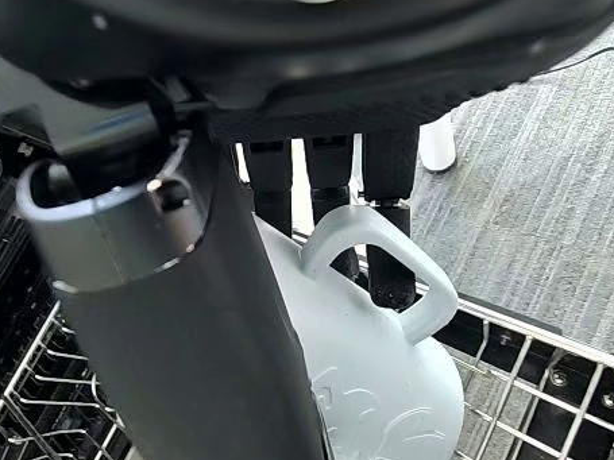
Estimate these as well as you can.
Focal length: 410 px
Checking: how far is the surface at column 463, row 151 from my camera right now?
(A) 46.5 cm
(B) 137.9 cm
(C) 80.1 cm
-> (C)
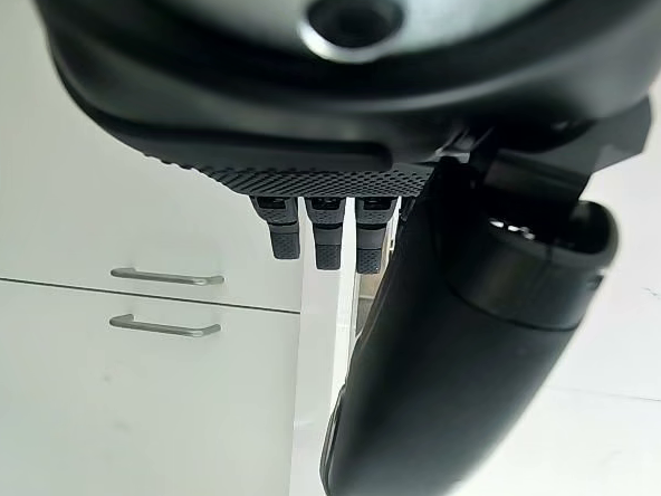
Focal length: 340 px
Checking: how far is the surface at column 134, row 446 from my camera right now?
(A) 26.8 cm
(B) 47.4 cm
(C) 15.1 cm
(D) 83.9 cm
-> (B)
